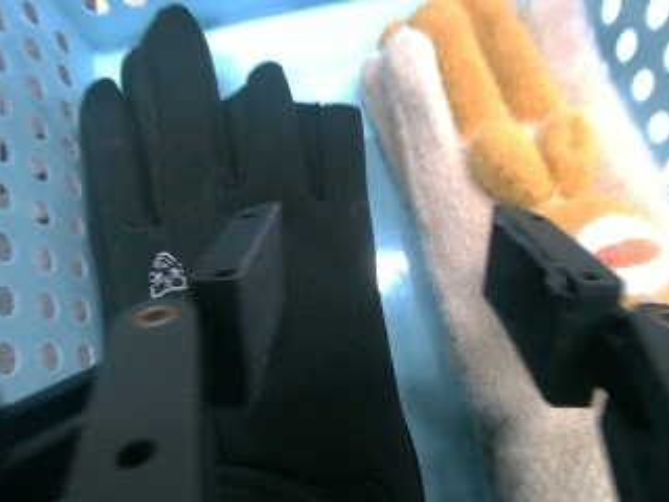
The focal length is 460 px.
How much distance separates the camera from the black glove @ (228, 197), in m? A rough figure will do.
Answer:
0.14m
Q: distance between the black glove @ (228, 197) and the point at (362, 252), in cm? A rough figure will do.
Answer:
4cm
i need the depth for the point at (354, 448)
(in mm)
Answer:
121mm
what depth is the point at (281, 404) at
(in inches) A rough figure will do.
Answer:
5in
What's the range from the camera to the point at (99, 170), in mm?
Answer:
152mm
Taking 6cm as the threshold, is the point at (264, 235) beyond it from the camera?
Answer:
Yes
